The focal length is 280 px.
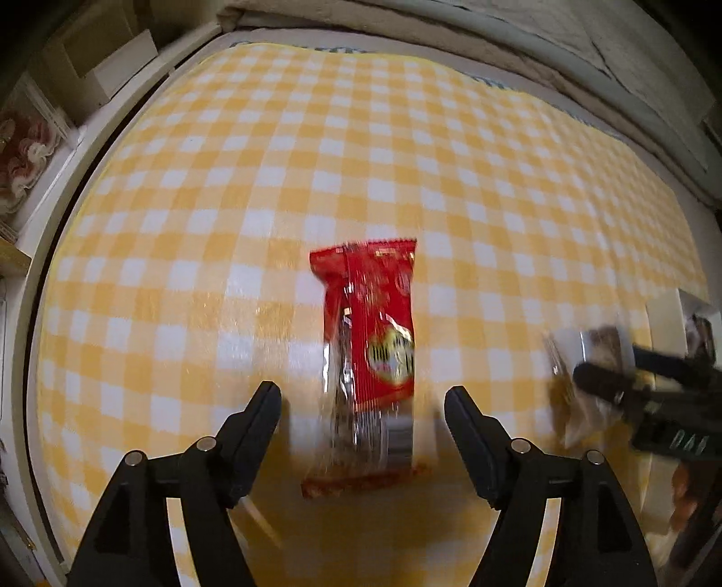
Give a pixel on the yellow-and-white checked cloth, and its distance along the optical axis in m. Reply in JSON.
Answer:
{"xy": [361, 158], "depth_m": 0.180}

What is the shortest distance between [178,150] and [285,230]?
134 millimetres

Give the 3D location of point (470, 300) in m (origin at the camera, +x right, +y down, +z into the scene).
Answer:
(0.066, -0.006, 0.153)

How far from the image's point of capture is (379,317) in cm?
12.7

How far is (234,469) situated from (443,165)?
0.219 metres

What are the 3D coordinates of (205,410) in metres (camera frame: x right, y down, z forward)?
(-0.077, 0.051, 0.124)

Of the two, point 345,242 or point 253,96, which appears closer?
point 345,242

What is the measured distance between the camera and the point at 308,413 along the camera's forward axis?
0.428 ft

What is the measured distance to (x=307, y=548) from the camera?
0.358 ft

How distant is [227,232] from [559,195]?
10.67 inches

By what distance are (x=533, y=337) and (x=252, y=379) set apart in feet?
0.537

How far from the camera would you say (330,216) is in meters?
0.163

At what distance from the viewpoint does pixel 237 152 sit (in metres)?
0.173

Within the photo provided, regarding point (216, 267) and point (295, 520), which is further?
point (216, 267)

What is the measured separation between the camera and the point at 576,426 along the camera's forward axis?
0.132 meters

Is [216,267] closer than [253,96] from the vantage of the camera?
Yes

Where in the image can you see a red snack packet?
(368,342)

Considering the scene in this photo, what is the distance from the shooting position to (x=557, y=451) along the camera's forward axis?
0.129 meters

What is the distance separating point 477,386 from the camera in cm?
13.9
